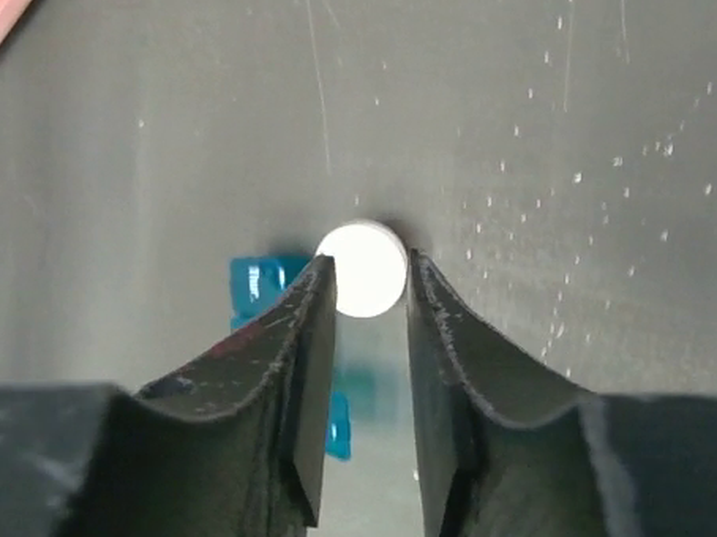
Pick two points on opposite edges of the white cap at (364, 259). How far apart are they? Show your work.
True size ≈ 4.1 cm
Opposite edges: (351, 223), (383, 311)
Size in the image = √((383 - 351)² + (311 - 223)²) = 94 px
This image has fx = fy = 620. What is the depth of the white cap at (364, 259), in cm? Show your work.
Depth = focal length × true size / size in the image = 620 × 4.1 / 94 = 27.0 cm
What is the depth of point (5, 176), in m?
0.547
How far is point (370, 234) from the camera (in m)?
0.273
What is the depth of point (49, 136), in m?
0.494
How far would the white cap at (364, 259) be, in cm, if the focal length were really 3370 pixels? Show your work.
Depth = focal length × true size / size in the image = 3370 × 4.1 / 94 = 147.0 cm
